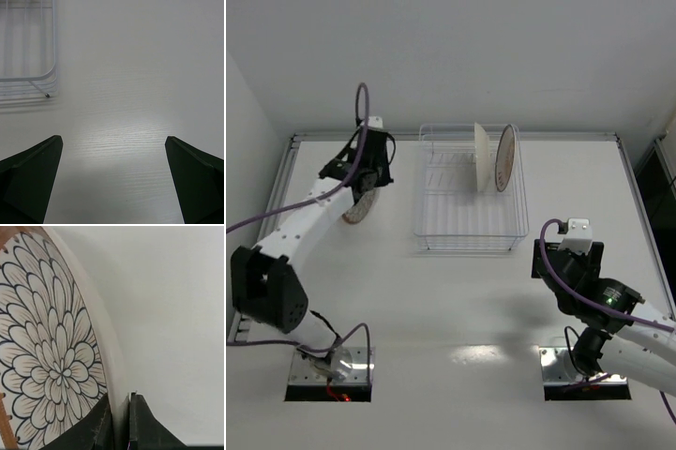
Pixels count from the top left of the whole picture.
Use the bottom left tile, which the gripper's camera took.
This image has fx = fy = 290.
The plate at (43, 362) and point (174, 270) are 112 millimeters apart.
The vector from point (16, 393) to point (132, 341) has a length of 96 millimeters.
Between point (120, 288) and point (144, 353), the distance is 52 millimeters.
